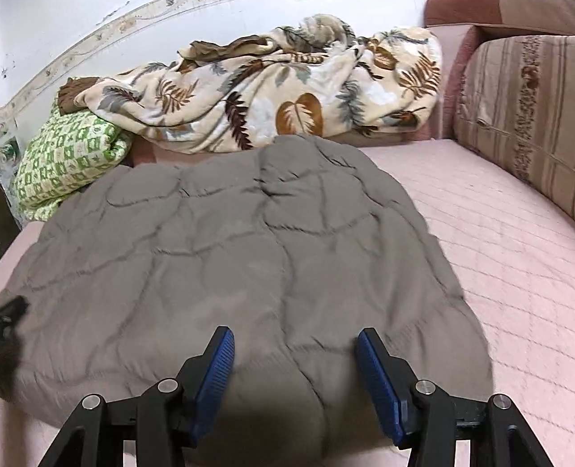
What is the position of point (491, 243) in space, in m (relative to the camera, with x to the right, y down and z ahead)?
(0.249, 0.006, 0.271)

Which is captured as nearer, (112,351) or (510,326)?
(112,351)

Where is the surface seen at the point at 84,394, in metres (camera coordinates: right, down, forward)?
(-0.126, 0.093, 0.112)

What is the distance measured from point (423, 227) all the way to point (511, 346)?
0.440ft

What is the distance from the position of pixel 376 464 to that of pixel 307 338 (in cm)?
10.5

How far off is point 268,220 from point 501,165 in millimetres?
569

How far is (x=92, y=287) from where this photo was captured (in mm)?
165

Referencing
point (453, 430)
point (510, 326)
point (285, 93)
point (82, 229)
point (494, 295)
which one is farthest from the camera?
point (285, 93)

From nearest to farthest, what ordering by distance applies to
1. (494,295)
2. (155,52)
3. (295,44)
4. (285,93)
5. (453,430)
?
1. (453,430)
2. (494,295)
3. (285,93)
4. (295,44)
5. (155,52)

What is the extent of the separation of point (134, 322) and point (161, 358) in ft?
0.11

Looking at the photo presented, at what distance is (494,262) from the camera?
9.68 inches

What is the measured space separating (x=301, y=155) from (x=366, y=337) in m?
0.23

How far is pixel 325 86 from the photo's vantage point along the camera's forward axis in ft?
1.83

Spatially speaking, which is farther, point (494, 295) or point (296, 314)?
point (494, 295)

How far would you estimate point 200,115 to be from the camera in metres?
0.59

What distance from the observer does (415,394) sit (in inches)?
2.56

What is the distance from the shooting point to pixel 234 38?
730mm

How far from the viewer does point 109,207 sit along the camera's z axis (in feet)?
0.82

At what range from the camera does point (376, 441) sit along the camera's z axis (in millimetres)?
105

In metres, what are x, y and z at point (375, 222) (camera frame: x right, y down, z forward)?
(0.065, -0.008, 0.197)

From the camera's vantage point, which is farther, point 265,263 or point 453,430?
point 265,263

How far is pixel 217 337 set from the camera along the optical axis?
10.4 centimetres

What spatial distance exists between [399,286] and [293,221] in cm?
9.0
